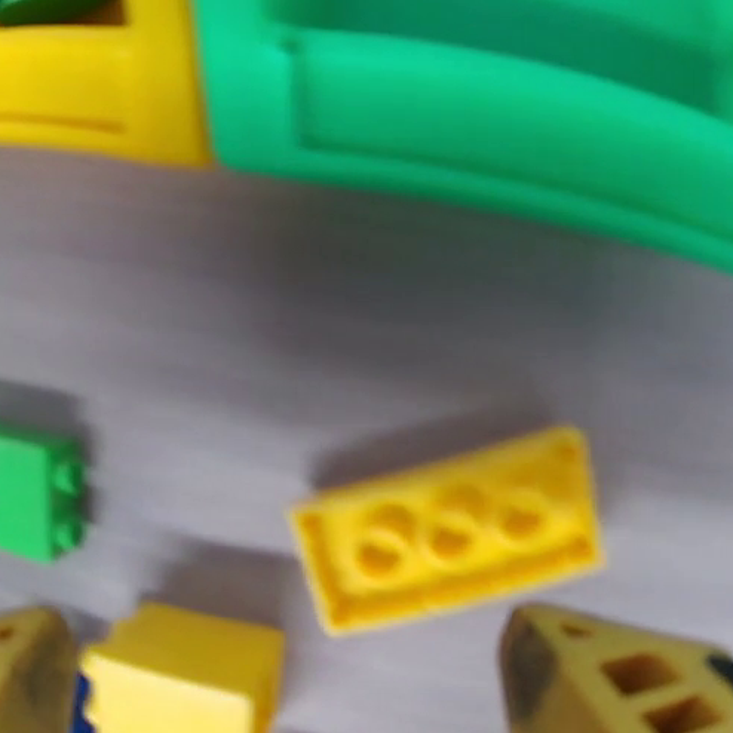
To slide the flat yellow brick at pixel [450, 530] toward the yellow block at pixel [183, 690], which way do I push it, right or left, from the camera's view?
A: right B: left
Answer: B
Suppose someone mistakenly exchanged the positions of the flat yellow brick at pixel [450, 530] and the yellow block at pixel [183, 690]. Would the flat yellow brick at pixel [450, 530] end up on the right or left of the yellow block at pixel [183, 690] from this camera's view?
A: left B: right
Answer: A
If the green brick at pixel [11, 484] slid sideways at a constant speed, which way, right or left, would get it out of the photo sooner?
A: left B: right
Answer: A
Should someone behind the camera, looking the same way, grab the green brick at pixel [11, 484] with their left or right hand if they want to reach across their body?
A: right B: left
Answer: A
